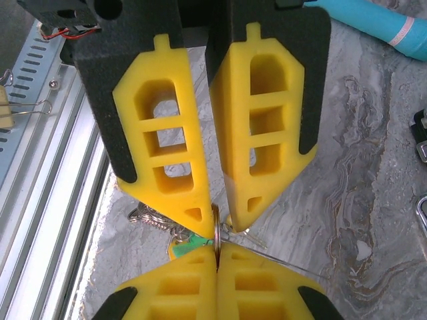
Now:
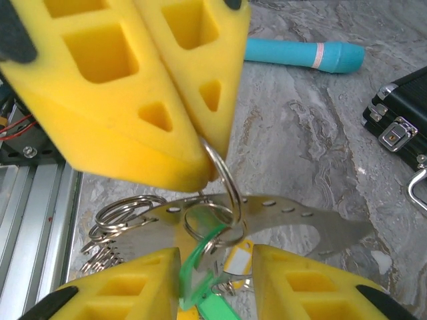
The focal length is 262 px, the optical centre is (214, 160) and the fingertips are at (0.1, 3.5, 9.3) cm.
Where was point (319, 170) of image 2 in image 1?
[345, 156]
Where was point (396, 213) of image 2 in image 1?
[396, 217]
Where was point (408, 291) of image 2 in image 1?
[372, 279]
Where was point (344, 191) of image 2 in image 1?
[359, 182]
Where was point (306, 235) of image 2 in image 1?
[309, 209]
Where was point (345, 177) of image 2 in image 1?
[366, 171]
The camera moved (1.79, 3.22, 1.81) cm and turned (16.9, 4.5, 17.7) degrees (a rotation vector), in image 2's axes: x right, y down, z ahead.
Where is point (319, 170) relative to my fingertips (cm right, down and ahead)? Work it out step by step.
In image 1: (345, 156)
Lens distortion: small
With the camera's turn undone = (345, 156) rotated by (-16.9, -4.5, -17.7) degrees = (327, 196)
Parallax in y = 196 - 170 = 26 px
Pixels from centre = 196 - 160 = 36 px
Depth = (focal length · move down - pixels from centre · move ahead) / parallax = (262 · 3.22 - 36 · 1.81) / 26 = (843.64 - 65.16) / 26 = 778.48 / 26 = 29.9 cm
Right of the camera = (x - centre x) · depth / focal length = (319 - 214) · 29.9 / 262 = 12.0 cm
Down from the camera = (y - centre y) · depth / focal length = (170 - 160) · 29.9 / 262 = 1.1 cm
From the fingertips = (right, down, depth) - fingertips = (12.0, 1.1, 29.9) - (0.1, 3.5, 9.3) = (11.9, -2.4, 20.6) cm
Is that point where the fingertips would close? no
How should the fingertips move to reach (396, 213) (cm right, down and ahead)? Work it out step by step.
In image 1: (396, 217)
Lens distortion: small
With the camera's turn undone = (396, 217) rotated by (-16.9, -4.5, -17.7) degrees = (400, 239)
Parallax in y = 239 - 213 = 26 px
Pixels from centre = 239 - 160 = 79 px
Depth = (focal length · move down - pixels from centre · move ahead) / parallax = (262 · 3.22 - 79 · 1.81) / 26 = (843.64 - 142.99) / 26 = 700.65 / 26 = 26.9 cm
Right of the camera ≈ 19.0 cm
Down from the camera ≈ 5.6 cm
From the fingertips = (right, down, depth) - fingertips = (19.0, 5.6, 26.9) - (0.1, 3.5, 9.3) = (18.9, 2.1, 17.6) cm
Is that point where the fingertips would close? no
